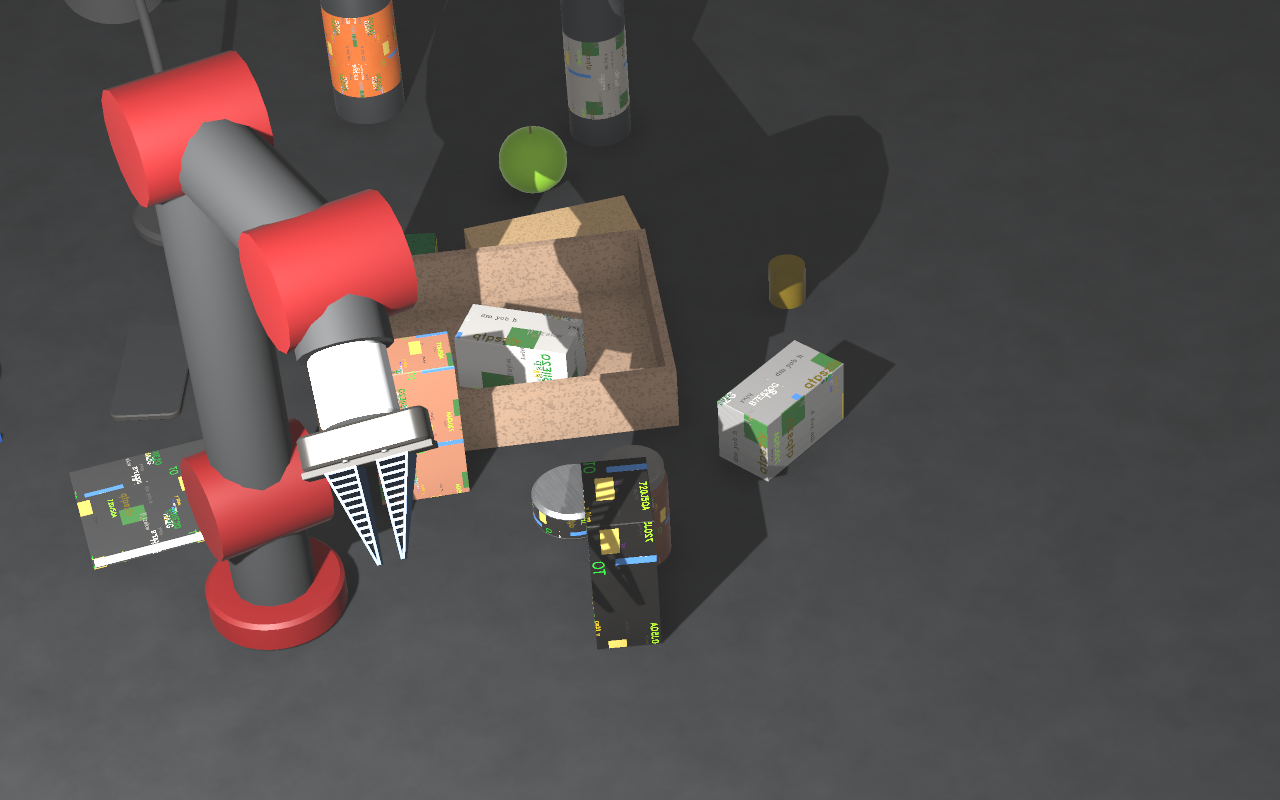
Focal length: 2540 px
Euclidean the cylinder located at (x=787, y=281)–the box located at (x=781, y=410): 0.3 metres
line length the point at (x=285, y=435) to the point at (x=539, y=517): 0.3 metres
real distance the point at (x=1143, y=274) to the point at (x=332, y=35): 1.0 metres
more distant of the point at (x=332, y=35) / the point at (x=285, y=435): The point at (x=332, y=35)
